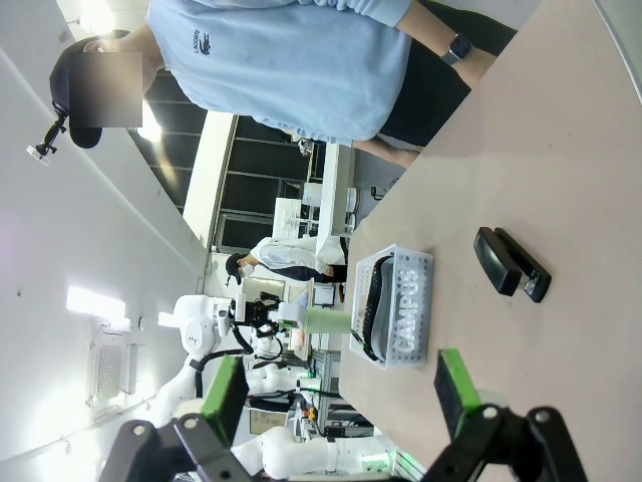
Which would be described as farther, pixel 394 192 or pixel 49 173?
pixel 49 173

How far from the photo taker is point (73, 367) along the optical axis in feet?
7.158

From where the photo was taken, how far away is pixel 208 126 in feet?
19.824

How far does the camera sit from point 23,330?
65.06 inches

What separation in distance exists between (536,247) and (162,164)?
652.6 centimetres

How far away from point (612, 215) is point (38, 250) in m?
2.591

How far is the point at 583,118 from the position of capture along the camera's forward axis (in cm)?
27.0

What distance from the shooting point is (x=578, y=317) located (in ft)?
0.873

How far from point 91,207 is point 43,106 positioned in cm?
95.5

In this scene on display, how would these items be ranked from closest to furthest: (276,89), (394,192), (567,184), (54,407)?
(567,184) < (276,89) < (394,192) < (54,407)

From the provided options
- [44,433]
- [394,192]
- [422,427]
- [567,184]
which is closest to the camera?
[567,184]

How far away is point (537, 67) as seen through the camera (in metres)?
0.337

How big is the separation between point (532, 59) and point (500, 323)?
32.3 cm

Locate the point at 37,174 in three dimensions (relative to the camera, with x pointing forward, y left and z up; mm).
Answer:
(1753, 1780, 472)

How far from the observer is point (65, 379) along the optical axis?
6.752 ft

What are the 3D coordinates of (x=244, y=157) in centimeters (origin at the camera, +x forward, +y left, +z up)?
(610.4, 134.2, 160.6)

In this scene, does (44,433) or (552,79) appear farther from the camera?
(44,433)

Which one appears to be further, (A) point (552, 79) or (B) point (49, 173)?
(B) point (49, 173)

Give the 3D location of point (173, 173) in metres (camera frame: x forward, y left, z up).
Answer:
(5.891, 2.584, 1.328)

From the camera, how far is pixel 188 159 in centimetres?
598.5

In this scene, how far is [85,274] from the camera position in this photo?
240.3cm

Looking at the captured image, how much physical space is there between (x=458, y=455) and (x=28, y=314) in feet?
8.195

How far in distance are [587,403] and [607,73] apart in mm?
294
